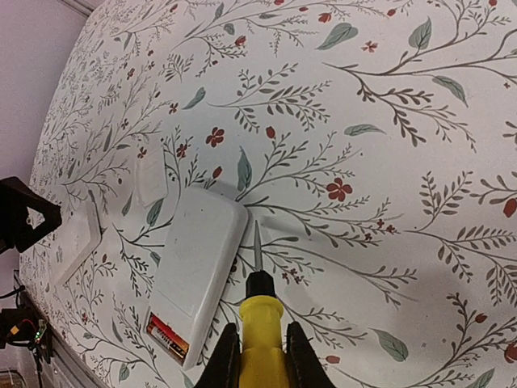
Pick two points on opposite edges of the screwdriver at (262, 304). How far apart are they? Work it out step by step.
Physical size ≈ 1.6 cm
Edge pixels: (241, 304), (281, 304)
Size in pixels = 281 - 241 = 40 px
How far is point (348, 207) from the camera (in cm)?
15.1
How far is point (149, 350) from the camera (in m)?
0.205
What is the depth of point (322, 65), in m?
0.175
